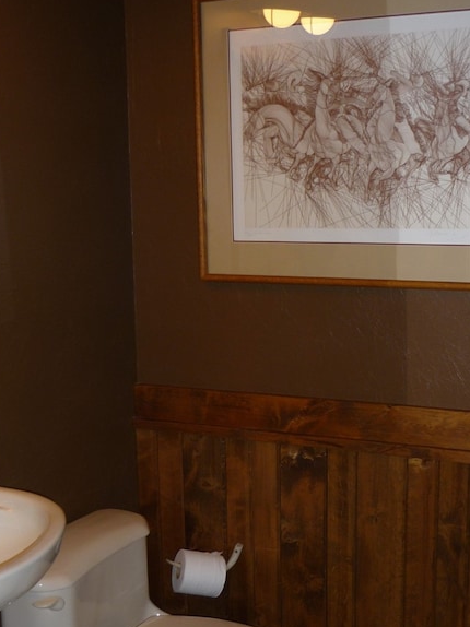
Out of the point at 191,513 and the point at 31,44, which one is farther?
the point at 191,513

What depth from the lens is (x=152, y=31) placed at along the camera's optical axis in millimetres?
2712

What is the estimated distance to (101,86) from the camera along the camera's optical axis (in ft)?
8.70

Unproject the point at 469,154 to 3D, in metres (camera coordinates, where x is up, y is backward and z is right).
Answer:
(0.39, -2.37, 0.58)

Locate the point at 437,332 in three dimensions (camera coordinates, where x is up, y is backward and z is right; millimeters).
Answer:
(-50, -2468, 524)

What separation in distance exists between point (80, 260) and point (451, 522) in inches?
48.0

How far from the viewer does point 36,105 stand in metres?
2.42

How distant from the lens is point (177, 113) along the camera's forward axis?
8.88 ft

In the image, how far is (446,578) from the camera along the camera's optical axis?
2526mm

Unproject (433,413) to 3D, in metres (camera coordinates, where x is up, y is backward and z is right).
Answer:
(-0.26, -2.49, 0.52)

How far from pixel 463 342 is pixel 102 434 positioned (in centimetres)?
104

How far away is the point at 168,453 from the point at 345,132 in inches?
42.1

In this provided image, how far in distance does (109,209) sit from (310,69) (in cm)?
68

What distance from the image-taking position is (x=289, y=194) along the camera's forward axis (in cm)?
259

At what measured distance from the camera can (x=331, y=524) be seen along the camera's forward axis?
8.67ft

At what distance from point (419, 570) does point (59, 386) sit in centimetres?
109

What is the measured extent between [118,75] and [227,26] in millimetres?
346

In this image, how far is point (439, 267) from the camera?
2.44 metres

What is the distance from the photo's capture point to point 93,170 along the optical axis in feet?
8.66
